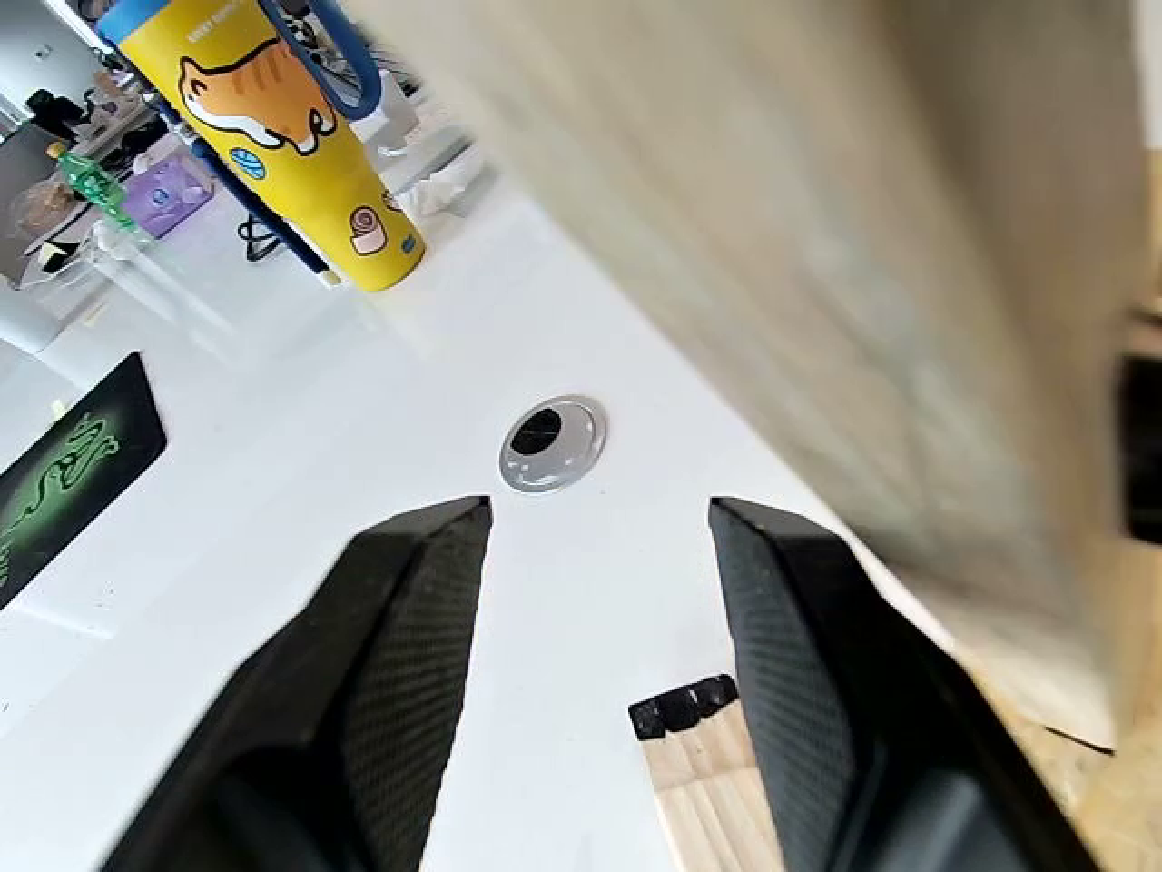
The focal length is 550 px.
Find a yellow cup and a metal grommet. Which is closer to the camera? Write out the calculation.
Yellow cup: at (215, 55), depth ≈ 32.1 cm
Metal grommet: at (554, 444), depth ≈ 26.7 cm
Compare the depths: 26.7 < 32.1
Answer: metal grommet
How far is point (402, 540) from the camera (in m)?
0.076
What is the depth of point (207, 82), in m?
0.328
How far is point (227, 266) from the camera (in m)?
0.675
